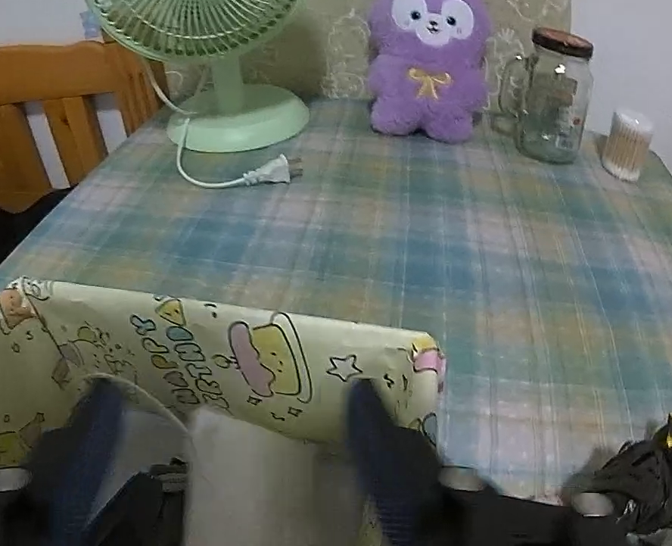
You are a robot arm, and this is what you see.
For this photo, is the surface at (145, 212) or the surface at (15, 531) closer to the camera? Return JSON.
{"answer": "surface at (15, 531)"}

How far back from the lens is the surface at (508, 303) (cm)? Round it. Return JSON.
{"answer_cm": 32}

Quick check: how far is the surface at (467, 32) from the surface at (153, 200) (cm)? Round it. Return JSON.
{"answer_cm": 38}

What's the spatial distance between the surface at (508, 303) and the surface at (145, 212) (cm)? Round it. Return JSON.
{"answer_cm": 32}

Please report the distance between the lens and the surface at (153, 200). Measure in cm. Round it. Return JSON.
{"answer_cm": 41}

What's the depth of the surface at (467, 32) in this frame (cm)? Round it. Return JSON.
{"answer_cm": 45}

